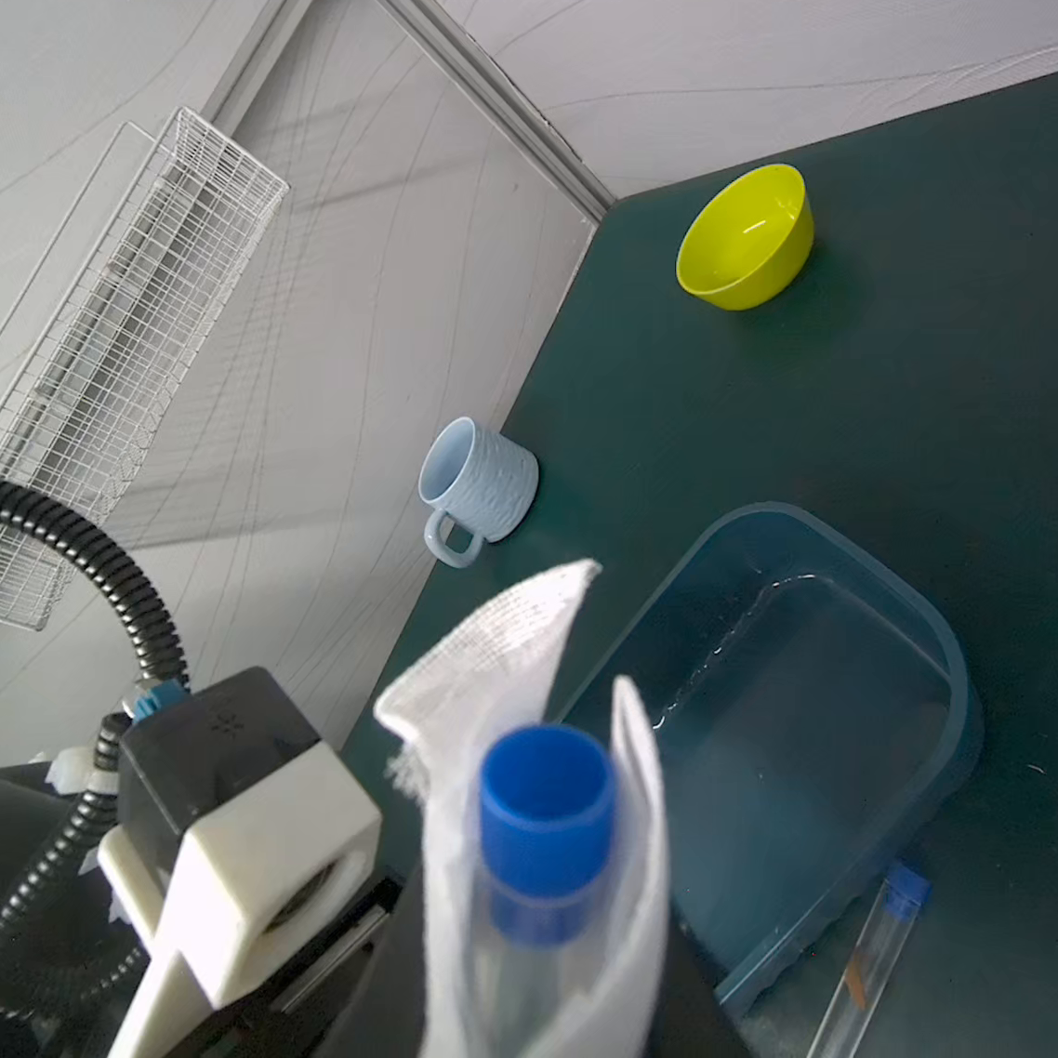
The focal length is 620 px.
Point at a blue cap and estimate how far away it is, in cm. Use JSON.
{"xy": [544, 773], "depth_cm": 7.4}
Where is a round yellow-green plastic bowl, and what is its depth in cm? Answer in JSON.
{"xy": [748, 242], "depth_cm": 54.8}
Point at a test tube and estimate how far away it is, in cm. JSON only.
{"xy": [904, 892], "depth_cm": 28.4}
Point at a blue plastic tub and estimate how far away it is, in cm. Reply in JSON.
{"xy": [792, 660], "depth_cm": 36.7}
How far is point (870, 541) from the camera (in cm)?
36.7
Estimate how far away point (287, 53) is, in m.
0.619
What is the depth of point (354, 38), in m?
0.647
